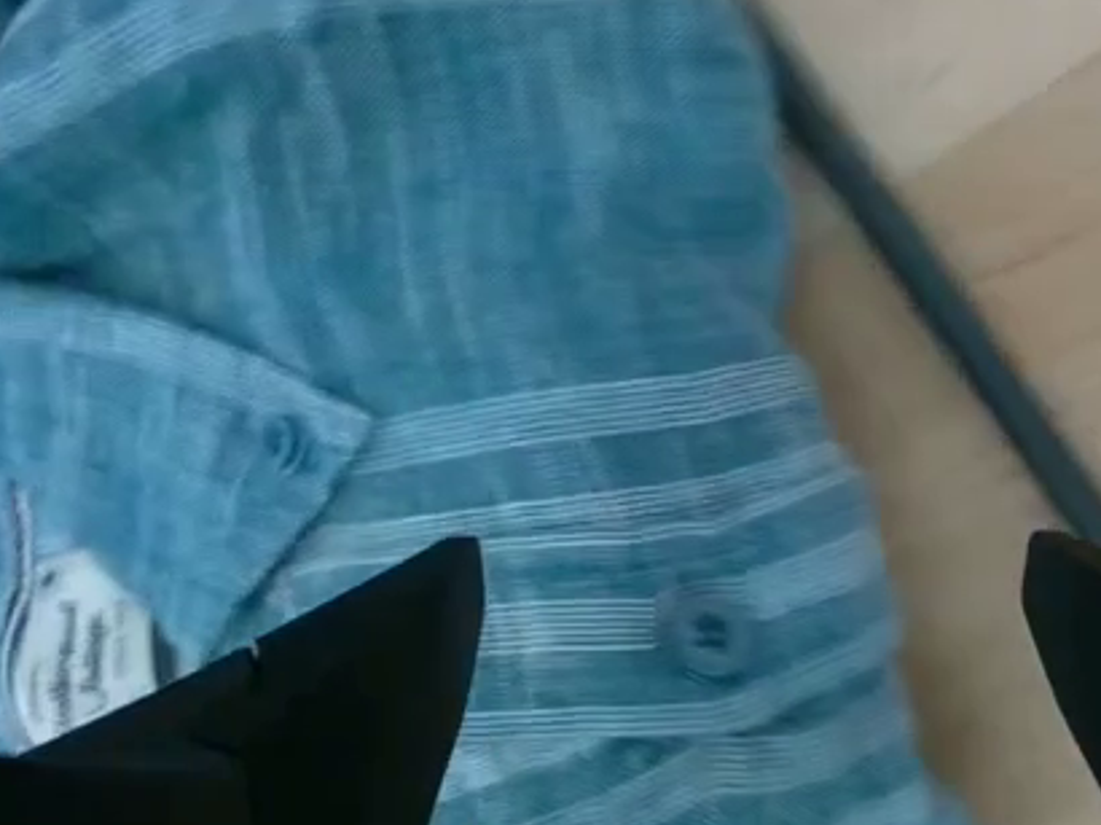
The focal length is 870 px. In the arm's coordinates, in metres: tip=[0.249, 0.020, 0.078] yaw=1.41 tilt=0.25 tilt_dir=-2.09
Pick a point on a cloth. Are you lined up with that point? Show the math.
Cloth: at (742, 729)
Where the gripper would land: (776, 486)
Gap right in the image ≈ -0.002 m
Gap up in the image ≈ -0.033 m
Image right, in the arm's axes = (cos(yaw), sin(yaw)) = (cos(1.41), sin(1.41)) = (0.160, 0.987)
Image up, in the arm's axes = (-sin(yaw), cos(yaw)) = (-0.987, 0.160)
Move = gap right · image right + gap up · image up = -0.002 · (0.160, 0.987) + (-0.033) · (-0.987, 0.160) = (0.032, -0.007) m
Target = tip + move = (0.249, 0.020) + (0.032, -0.007) = (0.281, 0.013) m
Distance to move = √(0.032² + (-0.007)²) = 0.033 m
Lined up (within 0.02 m)? 0.033 ≥ 0.02, so no
